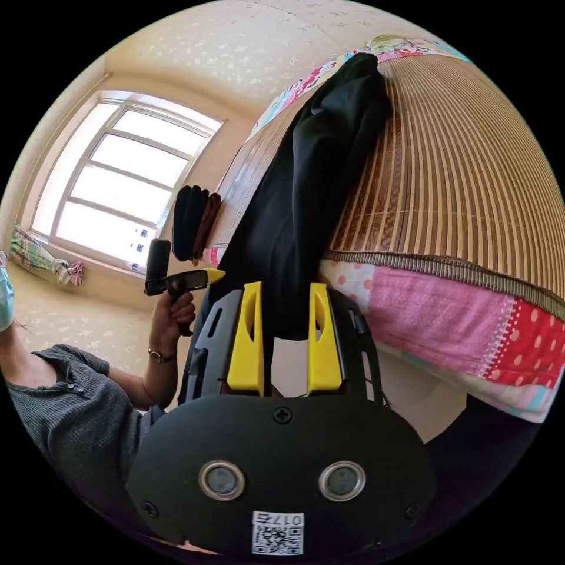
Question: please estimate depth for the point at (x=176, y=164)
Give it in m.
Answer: 1.130 metres

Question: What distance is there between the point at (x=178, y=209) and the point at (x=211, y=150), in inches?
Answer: 44.8 inches

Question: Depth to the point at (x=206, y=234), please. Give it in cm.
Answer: 64.9 centimetres

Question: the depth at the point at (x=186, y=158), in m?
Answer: 1.142 metres

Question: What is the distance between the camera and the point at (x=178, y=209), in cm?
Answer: 56.8 centimetres

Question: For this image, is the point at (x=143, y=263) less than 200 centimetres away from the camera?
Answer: yep

